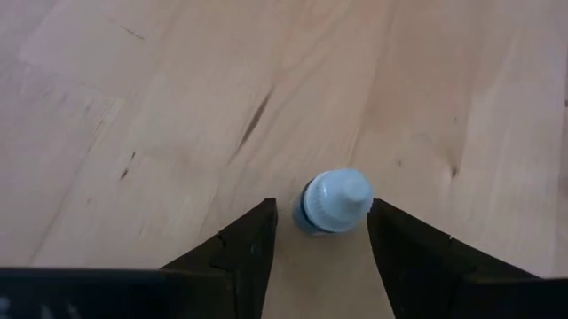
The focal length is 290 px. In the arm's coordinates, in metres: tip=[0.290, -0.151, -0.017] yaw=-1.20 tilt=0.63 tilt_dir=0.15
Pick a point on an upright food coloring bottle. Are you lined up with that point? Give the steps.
Upright food coloring bottle: pixel (335, 203)
Where the gripper would land if lowered straight down: (313, 212)
Gap right in the picture ≈ -0.004 m
Gap up in the picture ≈ -0.001 m
Picture right, in the arm's axes = (cos(yaw), sin(yaw)) = (cos(-1.20), sin(-1.20)) = (0.362, -0.932)
Picture up, in the arm's axes = (-sin(yaw), cos(yaw)) = (0.932, 0.362)
Move = gap right × picture right + gap up × picture up = -0.004 × (0.362, -0.932) + (-0.001) × (0.932, 0.362) = (-0.002, 0.003) m
Target = tip + move = (0.290, -0.151) + (-0.002, 0.003) = (0.288, -0.148) m
Distance to move = √((-0.002)² + 0.003²) = 0.004 m
Lined up (within 0.02 m)? 0.004 < 0.02, so yes
